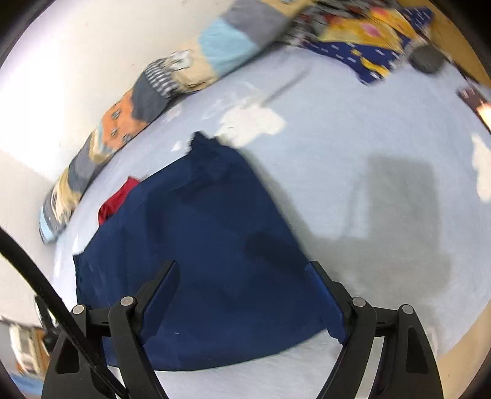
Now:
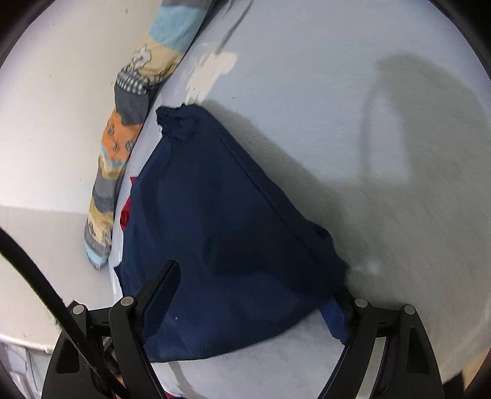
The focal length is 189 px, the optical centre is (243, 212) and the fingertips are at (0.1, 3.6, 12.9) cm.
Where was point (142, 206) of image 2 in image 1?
[145, 216]
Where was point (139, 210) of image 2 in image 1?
[138, 218]
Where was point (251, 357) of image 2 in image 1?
[240, 371]
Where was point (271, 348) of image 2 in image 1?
[261, 364]
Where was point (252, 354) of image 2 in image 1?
[243, 369]
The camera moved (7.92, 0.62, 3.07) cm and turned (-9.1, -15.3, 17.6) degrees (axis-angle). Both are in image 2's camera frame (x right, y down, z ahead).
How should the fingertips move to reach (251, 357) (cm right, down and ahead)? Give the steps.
In image 1: (240, 371)
Lens distortion: too large to triangulate
Depth ≈ 12.8 cm
Right of the camera ≈ 0.7 cm
Down from the camera ≈ 12.5 cm
From the fingertips = (right, down, depth) − fingertips = (0.7, 12.5, 12.8) − (0.1, 3.6, 12.9) = (0.6, 8.9, -0.1) cm
Between the fingers? no
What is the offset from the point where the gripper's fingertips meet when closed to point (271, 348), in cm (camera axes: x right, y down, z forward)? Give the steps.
In image 1: (261, 364)
Lens distortion: too large to triangulate
Depth ≈ 11.6 cm
Right of the camera ≈ 2.1 cm
Down from the camera ≈ 10.4 cm
From the fingertips = (right, down, depth) − fingertips = (2.1, 10.4, 11.6) − (0.1, 3.6, 12.9) = (2.0, 6.8, -1.3) cm
Between the fingers? no
